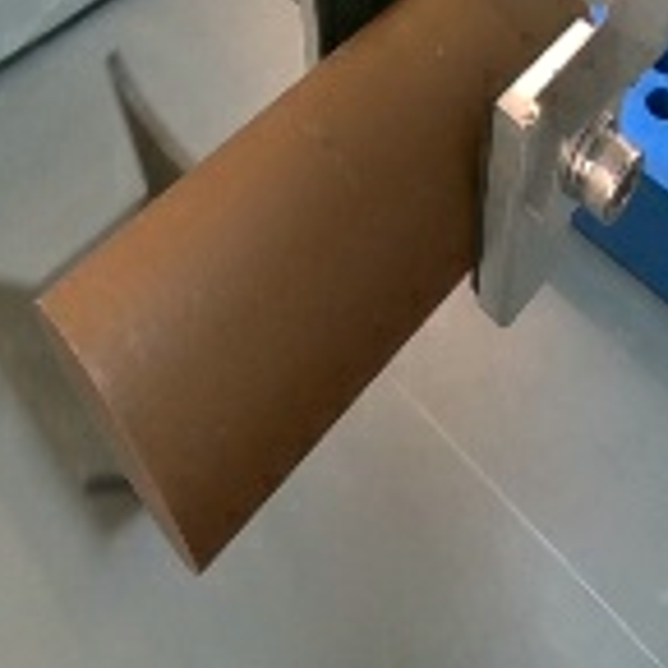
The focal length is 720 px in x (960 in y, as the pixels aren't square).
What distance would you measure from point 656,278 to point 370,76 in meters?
0.27

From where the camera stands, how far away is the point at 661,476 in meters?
0.30

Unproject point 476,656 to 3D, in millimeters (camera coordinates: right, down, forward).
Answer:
(56, 95, 278)

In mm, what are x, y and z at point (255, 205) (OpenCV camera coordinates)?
(-12, -15, 110)

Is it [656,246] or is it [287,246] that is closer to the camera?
[287,246]

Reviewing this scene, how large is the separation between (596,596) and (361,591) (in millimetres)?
96

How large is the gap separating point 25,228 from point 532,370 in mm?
284

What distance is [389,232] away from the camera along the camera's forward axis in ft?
0.37

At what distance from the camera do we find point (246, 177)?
4.41 inches

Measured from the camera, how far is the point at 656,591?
0.28 meters

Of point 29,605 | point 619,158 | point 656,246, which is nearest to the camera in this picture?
point 619,158

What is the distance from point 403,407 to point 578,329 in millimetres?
92

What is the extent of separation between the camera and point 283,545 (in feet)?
1.02

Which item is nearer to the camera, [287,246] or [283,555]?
[287,246]

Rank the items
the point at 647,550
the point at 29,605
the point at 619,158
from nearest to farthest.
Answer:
1. the point at 619,158
2. the point at 647,550
3. the point at 29,605

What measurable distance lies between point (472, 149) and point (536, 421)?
0.22 meters

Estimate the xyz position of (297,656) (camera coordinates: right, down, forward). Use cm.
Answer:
(-1.4, 9.6, 28.8)

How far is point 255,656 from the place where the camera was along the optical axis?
290 mm

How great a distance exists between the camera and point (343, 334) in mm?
112

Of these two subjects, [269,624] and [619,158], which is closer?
[619,158]

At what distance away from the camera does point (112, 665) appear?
0.969 ft

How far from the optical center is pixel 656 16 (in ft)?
0.30

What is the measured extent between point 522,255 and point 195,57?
1.297 feet
